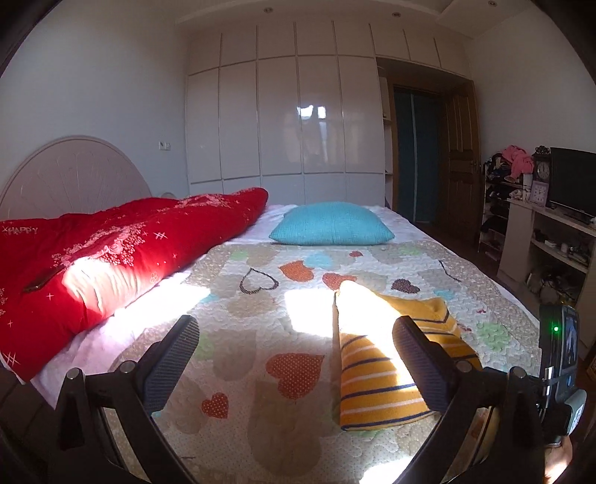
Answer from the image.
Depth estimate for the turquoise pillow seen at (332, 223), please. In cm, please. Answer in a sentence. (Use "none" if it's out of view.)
Seen from the camera, the turquoise pillow seen at (332, 223) lies at a depth of 78.6cm.
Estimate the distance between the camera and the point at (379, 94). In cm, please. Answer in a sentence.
From where the picture was taken, the point at (379, 94) is about 190.1cm away.
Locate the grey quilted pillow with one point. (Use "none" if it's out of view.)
none
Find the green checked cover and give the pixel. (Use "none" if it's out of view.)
none
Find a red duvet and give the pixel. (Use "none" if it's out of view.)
(112, 257)
